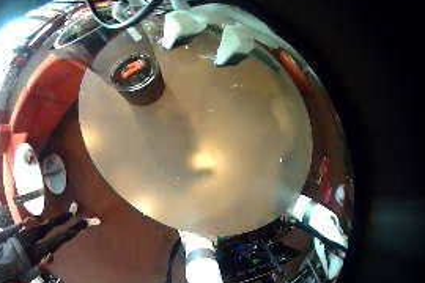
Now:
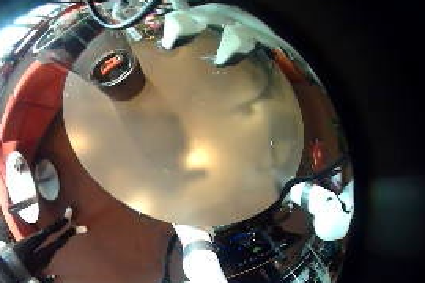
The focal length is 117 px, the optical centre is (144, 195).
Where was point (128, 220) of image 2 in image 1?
[132, 221]
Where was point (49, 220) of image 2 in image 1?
[54, 214]
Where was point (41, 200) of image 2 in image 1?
[47, 193]
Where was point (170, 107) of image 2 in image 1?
[184, 114]
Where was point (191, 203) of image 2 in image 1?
[196, 209]
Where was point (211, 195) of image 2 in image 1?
[217, 203]
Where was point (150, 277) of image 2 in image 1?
[149, 278]
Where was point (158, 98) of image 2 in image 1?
[172, 103]
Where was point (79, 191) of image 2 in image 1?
[86, 187]
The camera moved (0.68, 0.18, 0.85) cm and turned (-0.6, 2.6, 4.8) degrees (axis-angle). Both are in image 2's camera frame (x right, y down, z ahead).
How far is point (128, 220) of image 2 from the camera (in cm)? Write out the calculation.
In image 1: (132, 221)
Lens distortion: small
With the camera's turn undone = (132, 221) rotated by (0.6, -2.6, -4.8) degrees = (129, 221)
Disparity in x = 129 − 128 = 1 px, too small to triangulate
Depth ≈ 132.5 cm
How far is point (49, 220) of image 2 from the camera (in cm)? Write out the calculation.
In image 1: (54, 214)
Lens distortion: too large to triangulate
Depth ≈ 173.4 cm
